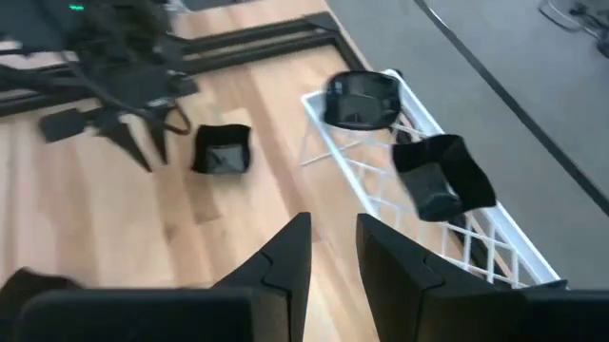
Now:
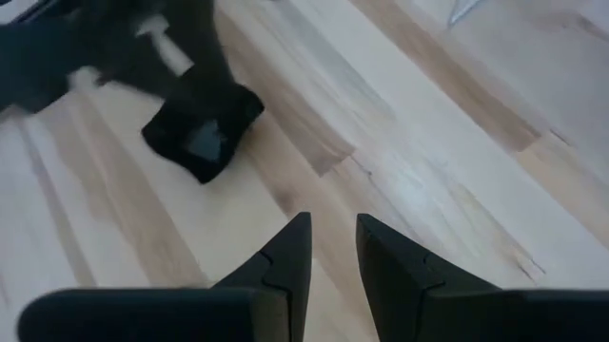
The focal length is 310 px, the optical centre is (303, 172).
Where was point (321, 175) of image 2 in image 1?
[196, 225]
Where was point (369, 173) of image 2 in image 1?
[224, 232]
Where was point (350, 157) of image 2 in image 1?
[217, 220]
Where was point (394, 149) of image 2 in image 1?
[243, 223]
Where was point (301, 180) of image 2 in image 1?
[183, 224]
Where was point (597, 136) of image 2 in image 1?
[346, 247]
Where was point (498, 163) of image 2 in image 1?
hidden
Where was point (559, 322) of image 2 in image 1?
on the gripper
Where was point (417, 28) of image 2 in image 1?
[283, 161]
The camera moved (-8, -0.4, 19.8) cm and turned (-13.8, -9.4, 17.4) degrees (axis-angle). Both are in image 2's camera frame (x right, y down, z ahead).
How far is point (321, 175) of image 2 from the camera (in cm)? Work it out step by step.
Match in image 1: (196, 225)
Lens distortion: small
With the camera's turn undone = (196, 225) rotated by (13.8, 9.4, -17.4) degrees = (260, 171)
Shift in x = 260 - 321 = -61 px
Pixels from centre = 260 - 303 = -43 px
Depth = (focal length * move right - pixels from centre * move ahead) / shift = (310 * (-8) - (-43) * 19.8) / (-61) = (-2480 - (-851.4)) / (-61) = -1628.6 / (-61) = 26.7 cm
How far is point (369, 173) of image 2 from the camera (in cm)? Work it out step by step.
Match in image 1: (224, 232)
Lens distortion: small
With the camera's turn undone = (224, 232) rotated by (13.8, 9.4, -17.4) degrees = (286, 169)
Shift in x = 286 - 369 = -83 px
Pixels from centre = 286 - 303 = -17 px
Depth = (focal length * move right - pixels from centre * move ahead) / shift = (310 * (-8) - (-17) * 19.8) / (-83) = (-2480 - (-336.6)) / (-83) = -2143.4 / (-83) = 25.8 cm
